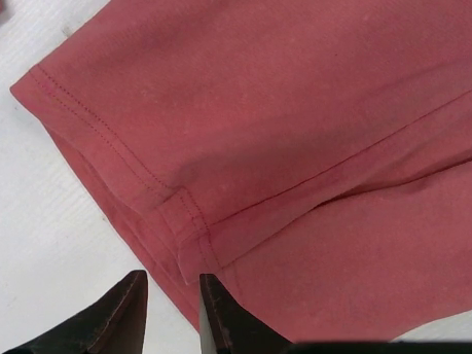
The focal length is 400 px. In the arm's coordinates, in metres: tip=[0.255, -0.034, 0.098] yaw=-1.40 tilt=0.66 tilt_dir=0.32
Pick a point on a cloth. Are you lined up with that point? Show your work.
Cloth: pixel (304, 141)
Going straight down, the gripper lands at: (192, 236)
Error right in the image ≈ 0.055 m
Error up in the image ≈ 0.050 m
Image right, in the arm's axes = (cos(yaw), sin(yaw)) = (cos(-1.40), sin(-1.40)) = (0.170, -0.985)
Image up, in the arm's axes = (-sin(yaw), cos(yaw)) = (0.985, 0.170)
Move = error right × image right + error up × image up = 0.055 × (0.170, -0.985) + 0.050 × (0.985, 0.170) = (0.059, -0.046) m
Goal = tip + move = (0.255, -0.034) + (0.059, -0.046) = (0.314, -0.080) m
Length of the move = √(0.059² + (-0.046)²) = 0.075 m
Lined up (within 0.02 m)? 0.075 ≥ 0.02, so no
